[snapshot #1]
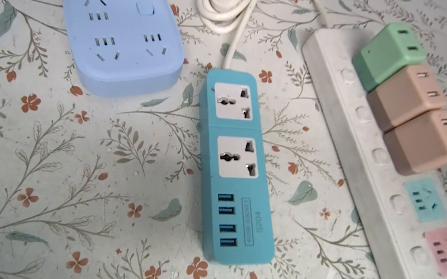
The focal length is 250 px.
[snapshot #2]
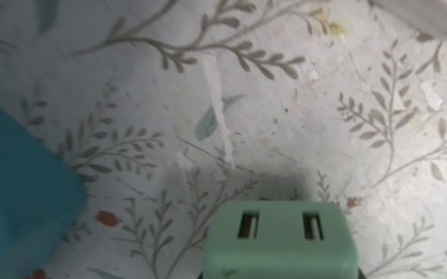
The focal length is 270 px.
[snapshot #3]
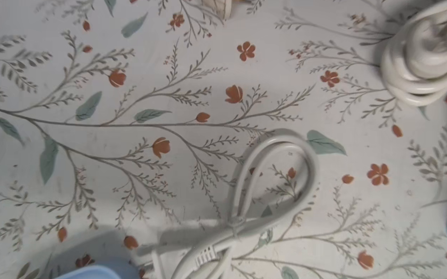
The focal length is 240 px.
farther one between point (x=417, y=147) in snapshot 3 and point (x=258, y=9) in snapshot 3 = point (x=258, y=9) in snapshot 3
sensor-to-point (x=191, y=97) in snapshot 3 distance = 20.8 cm
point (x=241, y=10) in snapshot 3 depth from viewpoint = 23.0 cm
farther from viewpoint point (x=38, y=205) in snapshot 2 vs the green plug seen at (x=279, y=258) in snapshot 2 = point (x=38, y=205) in snapshot 2
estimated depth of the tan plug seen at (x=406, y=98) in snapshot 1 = 24.2 cm
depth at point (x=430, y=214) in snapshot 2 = 9.0 cm
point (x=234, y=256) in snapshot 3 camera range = 17.2 cm
